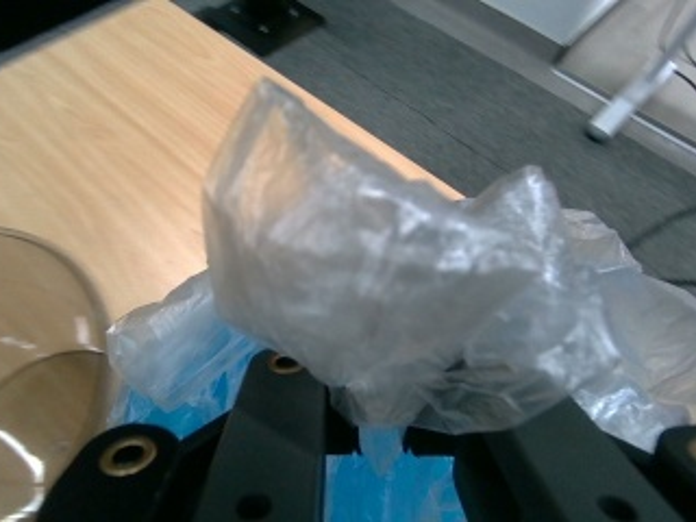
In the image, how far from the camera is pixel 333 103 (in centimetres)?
145.8

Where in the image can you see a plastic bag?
(427, 283)

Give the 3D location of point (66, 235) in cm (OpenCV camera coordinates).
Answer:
(-25.3, -2.3, 41.1)

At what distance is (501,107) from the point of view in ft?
4.985

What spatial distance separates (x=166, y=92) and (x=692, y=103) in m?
1.783

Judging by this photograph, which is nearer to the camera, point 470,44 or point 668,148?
point 668,148

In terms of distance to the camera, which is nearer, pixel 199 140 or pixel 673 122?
pixel 199 140

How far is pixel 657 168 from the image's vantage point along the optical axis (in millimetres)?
1451

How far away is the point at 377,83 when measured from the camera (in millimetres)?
1520

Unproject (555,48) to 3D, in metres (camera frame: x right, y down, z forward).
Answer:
(0.708, -0.726, 1.646)

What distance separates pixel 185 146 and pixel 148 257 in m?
0.134

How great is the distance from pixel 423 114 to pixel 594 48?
0.767m

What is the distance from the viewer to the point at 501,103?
5.025 feet

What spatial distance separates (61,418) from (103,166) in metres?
0.244

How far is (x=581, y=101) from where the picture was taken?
5.169 feet

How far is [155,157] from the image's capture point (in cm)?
46.7

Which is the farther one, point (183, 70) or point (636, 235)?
point (636, 235)

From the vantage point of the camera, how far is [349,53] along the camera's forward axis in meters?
1.587
